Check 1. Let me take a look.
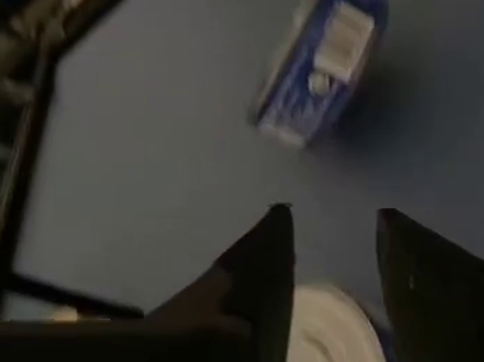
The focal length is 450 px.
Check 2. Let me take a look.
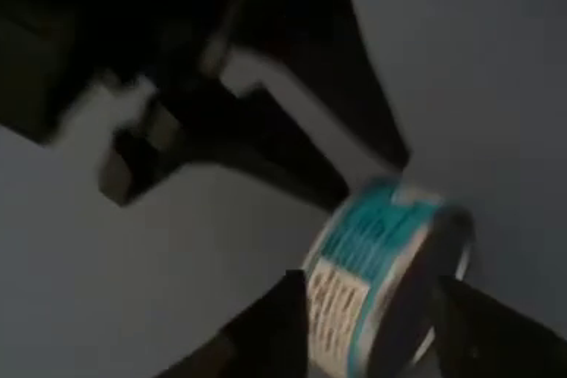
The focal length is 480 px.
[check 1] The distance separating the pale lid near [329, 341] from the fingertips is three inches.
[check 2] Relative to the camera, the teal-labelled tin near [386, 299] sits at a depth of six inches.
